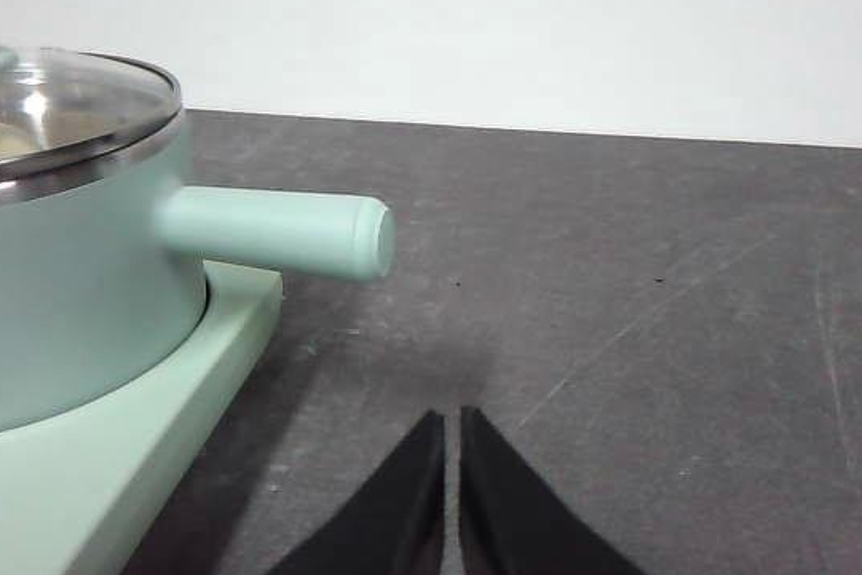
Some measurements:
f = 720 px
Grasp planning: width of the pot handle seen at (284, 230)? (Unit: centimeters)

Maybe 2.9cm.

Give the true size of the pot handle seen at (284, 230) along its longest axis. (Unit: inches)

Around 3.4in, longest side.

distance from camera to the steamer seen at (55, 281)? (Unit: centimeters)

23.4cm, roughly.

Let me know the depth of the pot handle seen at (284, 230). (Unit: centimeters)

The pot handle seen at (284, 230) sits about 25.3cm away.

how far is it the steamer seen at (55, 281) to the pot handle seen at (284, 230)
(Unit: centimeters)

About 7.4cm.

